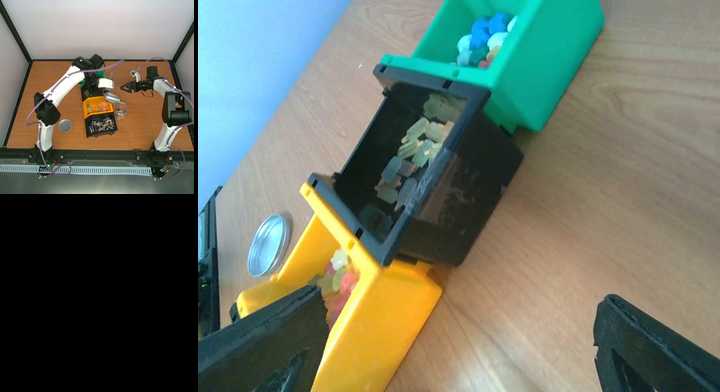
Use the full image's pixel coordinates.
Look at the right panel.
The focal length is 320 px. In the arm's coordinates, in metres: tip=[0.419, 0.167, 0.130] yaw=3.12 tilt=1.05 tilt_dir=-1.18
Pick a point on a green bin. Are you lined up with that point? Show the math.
Green bin: pixel (548, 74)
Going straight down, the gripper lands at: (582, 332)
Error right in the image ≈ 0.013 m, ignoring height (the point only appears left of the landing spot because of the viewpoint)
Error up in the image ≈ 0.163 m
Image right, in the arm's axes = (cos(yaw), sin(yaw)) = (cos(3.12), sin(3.12)) = (-1.000, 0.022)
Image up, in the arm's axes = (-sin(yaw), cos(yaw)) = (-0.022, -1.000)
Move = error right * image right + error up * image up = 0.013 * (-1.000, 0.022) + 0.163 * (-0.022, -1.000) = (-0.017, -0.163) m
Target = tip + move = (0.419, 0.167) + (-0.017, -0.163) = (0.402, 0.004) m
Length of the move = sqrt((-0.017)^2 + (-0.163)^2) = 0.164 m
Lined up (within 0.02 m)? 0.164 >= 0.02, so no
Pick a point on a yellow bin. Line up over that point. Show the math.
Yellow bin: pixel (378, 327)
Going straight down, the gripper lands at: (582, 332)
Error right in the image ≈ -0.116 m
Error up in the image ≈ 0.003 m
Image right, in the arm's axes = (cos(yaw), sin(yaw)) = (cos(3.12), sin(3.12)) = (-1.000, 0.022)
Image up, in the arm's axes = (-sin(yaw), cos(yaw)) = (-0.022, -1.000)
Move = error right * image right + error up * image up = -0.116 * (-1.000, 0.022) + 0.003 * (-0.022, -1.000) = (0.116, -0.006) m
Target = tip + move = (0.419, 0.167) + (0.116, -0.006) = (0.535, 0.161) m
Length of the move = sqrt(0.116^2 + (-0.006)^2) = 0.116 m
Lined up before moving (within 0.02 m)? 0.116 >= 0.02, so no
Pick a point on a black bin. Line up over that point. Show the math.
Black bin: pixel (451, 222)
Going straight down, the gripper lands at: (582, 332)
Error right in the image ≈ -0.064 m
Error up in the image ≈ 0.069 m
Image right, in the arm's axes = (cos(yaw), sin(yaw)) = (cos(3.12), sin(3.12)) = (-1.000, 0.022)
Image up, in the arm's axes = (-sin(yaw), cos(yaw)) = (-0.022, -1.000)
Move = error right * image right + error up * image up = -0.064 * (-1.000, 0.022) + 0.069 * (-0.022, -1.000) = (0.062, -0.070) m
Target = tip + move = (0.419, 0.167) + (0.062, -0.070) = (0.481, 0.097) m
Length of the move = sqrt(0.062^2 + (-0.070)^2) = 0.094 m
Lined up before moving (within 0.02 m)? 0.094 >= 0.02, so no
